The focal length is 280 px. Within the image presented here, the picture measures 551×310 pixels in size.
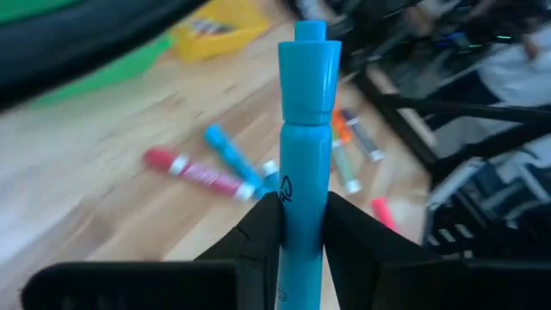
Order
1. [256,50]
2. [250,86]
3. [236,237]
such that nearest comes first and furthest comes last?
1. [236,237]
2. [250,86]
3. [256,50]

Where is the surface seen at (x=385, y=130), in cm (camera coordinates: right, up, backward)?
(24.6, 6.2, -63.3)

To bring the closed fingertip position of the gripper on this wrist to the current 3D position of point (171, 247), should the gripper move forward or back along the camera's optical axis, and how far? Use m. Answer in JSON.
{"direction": "forward", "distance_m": 0.150}

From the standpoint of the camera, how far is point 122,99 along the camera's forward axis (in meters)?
0.297

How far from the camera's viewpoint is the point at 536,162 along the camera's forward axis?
200.4 centimetres

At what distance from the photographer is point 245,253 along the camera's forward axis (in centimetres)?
6.1

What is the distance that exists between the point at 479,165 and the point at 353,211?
2.147 ft

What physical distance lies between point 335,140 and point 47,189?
15.11 inches

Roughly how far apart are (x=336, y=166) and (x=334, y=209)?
0.382m

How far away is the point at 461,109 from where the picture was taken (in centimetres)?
56.4

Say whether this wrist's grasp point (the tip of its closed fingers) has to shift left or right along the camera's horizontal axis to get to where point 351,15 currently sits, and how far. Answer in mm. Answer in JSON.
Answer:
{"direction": "right", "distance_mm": 148}

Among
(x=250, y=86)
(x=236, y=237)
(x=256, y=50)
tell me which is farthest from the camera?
(x=256, y=50)

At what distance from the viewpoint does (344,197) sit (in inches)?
17.31

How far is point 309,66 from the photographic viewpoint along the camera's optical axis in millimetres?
78

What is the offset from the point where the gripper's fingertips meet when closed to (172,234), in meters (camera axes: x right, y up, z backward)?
(-0.110, -0.054, -0.155)

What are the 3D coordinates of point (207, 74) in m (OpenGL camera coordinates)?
(-0.097, 0.115, -0.386)

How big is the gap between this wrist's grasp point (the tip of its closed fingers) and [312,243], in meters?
0.019

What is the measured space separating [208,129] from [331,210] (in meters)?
0.264

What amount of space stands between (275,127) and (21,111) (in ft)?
0.924

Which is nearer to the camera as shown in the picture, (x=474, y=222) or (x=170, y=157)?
(x=170, y=157)

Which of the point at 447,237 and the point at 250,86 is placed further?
the point at 447,237

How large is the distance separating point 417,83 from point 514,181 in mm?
1760

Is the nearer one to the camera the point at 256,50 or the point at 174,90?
the point at 174,90

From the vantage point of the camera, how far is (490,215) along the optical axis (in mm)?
705

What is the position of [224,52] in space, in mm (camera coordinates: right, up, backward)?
(-81, 159, -423)

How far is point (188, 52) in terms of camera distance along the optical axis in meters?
0.354

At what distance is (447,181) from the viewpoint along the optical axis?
1.985 ft
